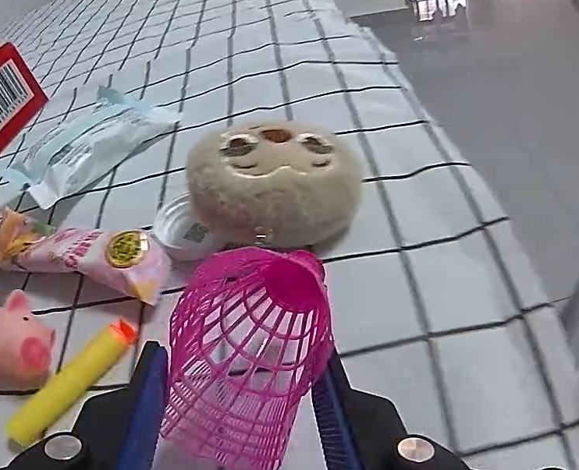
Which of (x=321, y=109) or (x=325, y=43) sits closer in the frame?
(x=321, y=109)

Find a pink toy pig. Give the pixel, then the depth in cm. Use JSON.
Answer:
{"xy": [8, 334], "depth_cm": 16.8}

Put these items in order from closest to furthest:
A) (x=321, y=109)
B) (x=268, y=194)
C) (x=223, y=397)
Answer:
(x=223, y=397) → (x=268, y=194) → (x=321, y=109)

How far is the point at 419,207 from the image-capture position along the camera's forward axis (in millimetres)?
215

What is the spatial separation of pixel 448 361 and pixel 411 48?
2008mm

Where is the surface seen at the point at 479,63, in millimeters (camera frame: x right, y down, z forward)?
(779, -689, 1750)

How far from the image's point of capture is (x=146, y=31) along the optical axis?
1.649 feet

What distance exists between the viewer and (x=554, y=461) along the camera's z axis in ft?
0.406

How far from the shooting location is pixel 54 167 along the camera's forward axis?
258mm

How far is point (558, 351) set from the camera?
0.147 meters

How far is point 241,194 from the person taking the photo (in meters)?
0.182

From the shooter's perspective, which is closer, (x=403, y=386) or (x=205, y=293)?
(x=205, y=293)

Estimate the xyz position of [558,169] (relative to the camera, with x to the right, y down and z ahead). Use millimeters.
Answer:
(801, -196, 1256)

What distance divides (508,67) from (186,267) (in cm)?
187.2

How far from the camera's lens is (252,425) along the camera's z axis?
0.127 meters

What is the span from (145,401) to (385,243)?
0.136m

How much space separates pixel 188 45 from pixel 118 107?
161 mm

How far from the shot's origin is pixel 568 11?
80.28 inches
